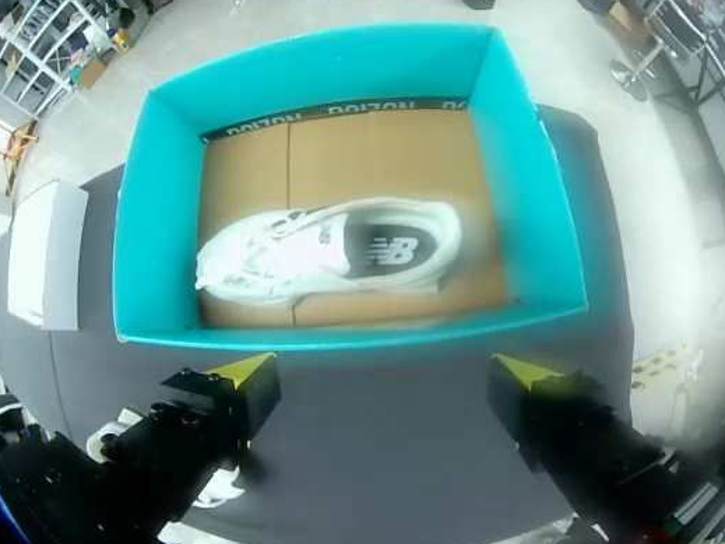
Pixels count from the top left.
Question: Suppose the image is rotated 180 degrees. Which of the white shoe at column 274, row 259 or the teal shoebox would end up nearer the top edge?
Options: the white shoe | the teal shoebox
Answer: the white shoe

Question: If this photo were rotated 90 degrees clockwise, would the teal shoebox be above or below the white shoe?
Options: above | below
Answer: below

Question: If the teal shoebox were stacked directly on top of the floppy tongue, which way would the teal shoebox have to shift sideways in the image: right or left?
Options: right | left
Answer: left

